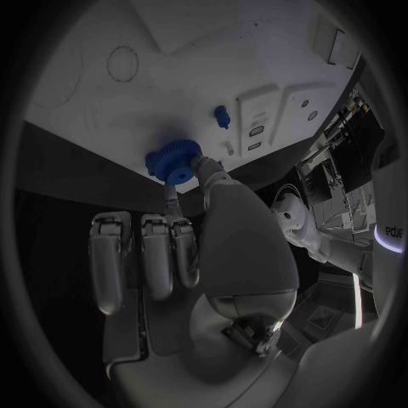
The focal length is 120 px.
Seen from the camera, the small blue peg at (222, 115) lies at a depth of 106 mm.
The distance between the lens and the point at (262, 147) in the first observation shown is 201 mm.
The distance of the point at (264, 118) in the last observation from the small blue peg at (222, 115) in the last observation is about 70 mm.
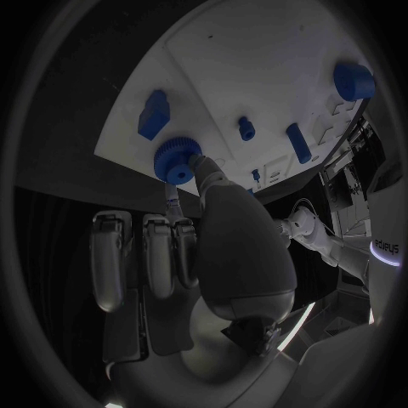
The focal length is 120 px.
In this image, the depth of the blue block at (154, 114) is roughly 59 mm.
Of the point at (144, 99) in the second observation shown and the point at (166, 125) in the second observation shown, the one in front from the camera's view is the point at (144, 99) in the second observation shown.
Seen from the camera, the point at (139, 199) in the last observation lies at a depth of 221 mm.
